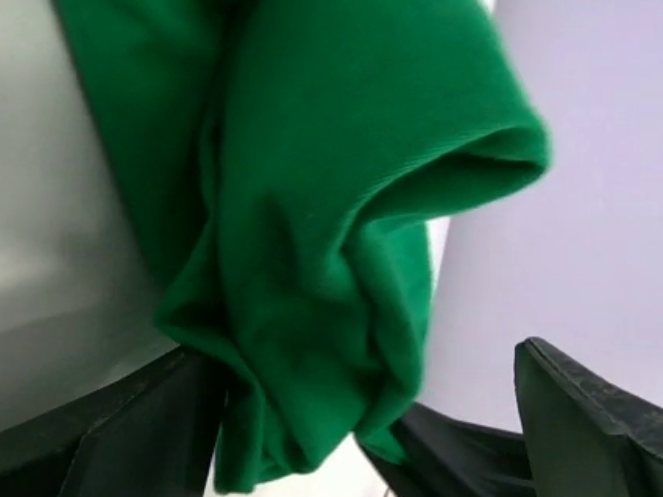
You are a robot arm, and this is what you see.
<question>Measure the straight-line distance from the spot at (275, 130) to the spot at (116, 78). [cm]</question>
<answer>3.2 cm</answer>
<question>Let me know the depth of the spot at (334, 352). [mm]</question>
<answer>152 mm</answer>
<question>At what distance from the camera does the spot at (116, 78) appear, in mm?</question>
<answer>126 mm</answer>
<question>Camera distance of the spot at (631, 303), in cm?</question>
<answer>80.3 cm</answer>
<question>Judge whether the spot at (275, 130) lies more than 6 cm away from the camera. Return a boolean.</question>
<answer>true</answer>
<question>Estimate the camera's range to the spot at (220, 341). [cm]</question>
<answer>14.3 cm</answer>
